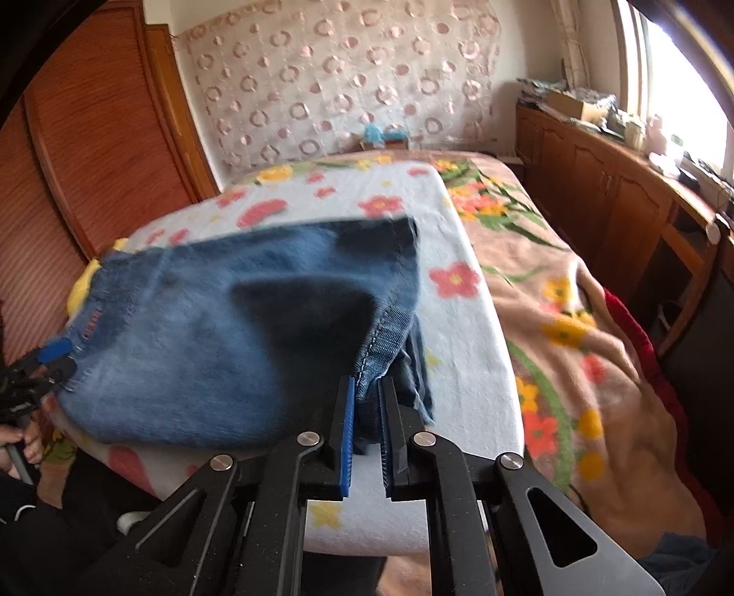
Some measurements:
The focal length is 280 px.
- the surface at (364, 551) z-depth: 0.089m
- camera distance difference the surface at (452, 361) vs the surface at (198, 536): 0.094m
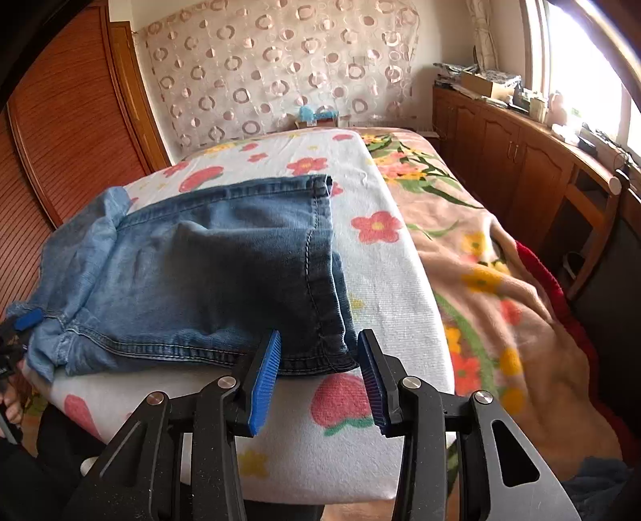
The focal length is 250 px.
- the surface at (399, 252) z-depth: 0.201m
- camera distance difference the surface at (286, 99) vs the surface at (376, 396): 1.537m
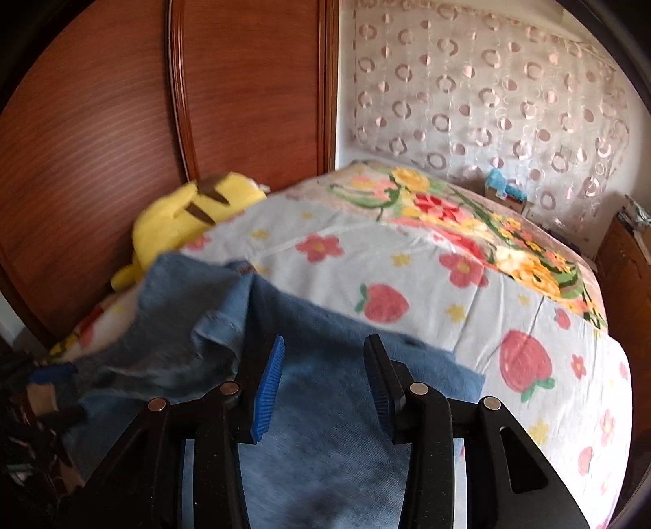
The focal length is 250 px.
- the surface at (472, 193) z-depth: 1.136m
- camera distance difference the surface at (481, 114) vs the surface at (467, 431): 1.111m
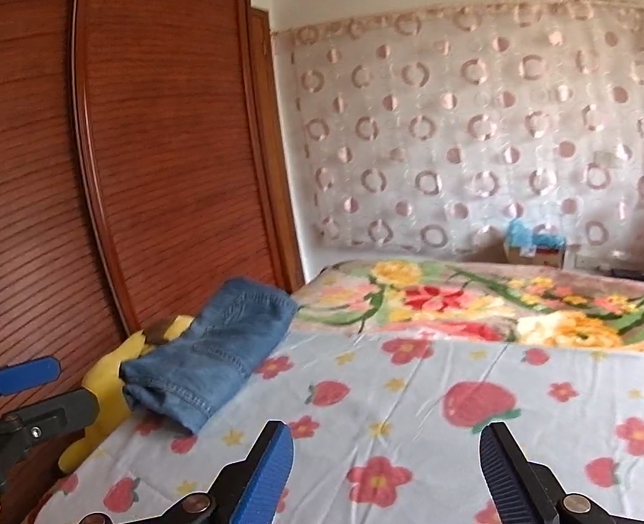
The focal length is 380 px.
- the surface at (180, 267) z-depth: 1.010m
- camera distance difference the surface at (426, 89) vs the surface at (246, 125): 0.590m
